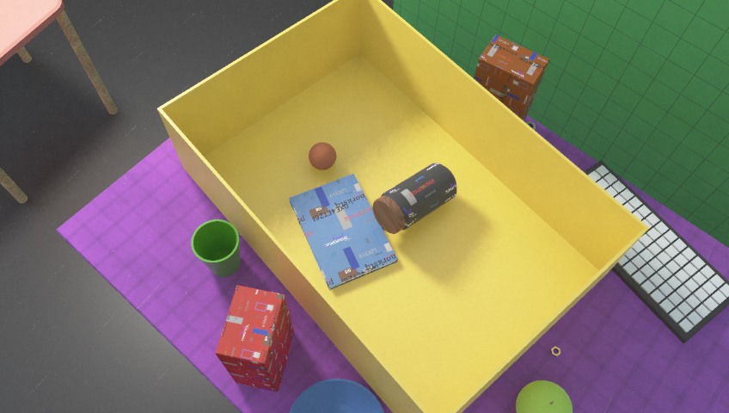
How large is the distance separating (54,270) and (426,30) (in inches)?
47.19

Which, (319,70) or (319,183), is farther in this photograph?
(319,70)

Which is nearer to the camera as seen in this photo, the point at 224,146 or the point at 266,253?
the point at 266,253

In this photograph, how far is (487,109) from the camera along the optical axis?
39.49 inches

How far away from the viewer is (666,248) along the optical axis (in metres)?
1.033

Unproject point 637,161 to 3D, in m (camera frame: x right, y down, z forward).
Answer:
(0.560, -0.093, 1.319)

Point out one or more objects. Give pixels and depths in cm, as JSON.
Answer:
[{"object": "keyboard", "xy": [665, 266], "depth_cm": 101.7}, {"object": "cup", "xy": [217, 247], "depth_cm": 102.0}, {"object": "box", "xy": [511, 74], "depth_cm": 100.8}, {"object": "jar", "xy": [414, 198], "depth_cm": 99.0}]

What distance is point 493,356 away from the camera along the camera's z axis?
95.7 cm

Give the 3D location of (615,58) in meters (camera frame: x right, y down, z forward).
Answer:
(0.459, -0.271, 1.177)

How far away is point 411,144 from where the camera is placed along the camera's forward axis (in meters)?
1.131

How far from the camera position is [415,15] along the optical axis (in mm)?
1487

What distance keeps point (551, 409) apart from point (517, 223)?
31.7 centimetres

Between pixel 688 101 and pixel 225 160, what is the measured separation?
2.678 feet

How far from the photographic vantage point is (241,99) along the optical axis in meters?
1.071

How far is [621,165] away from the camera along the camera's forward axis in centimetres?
136.1

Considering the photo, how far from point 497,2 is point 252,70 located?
1.778ft

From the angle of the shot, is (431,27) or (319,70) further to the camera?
(431,27)

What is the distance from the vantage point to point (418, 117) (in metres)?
1.158
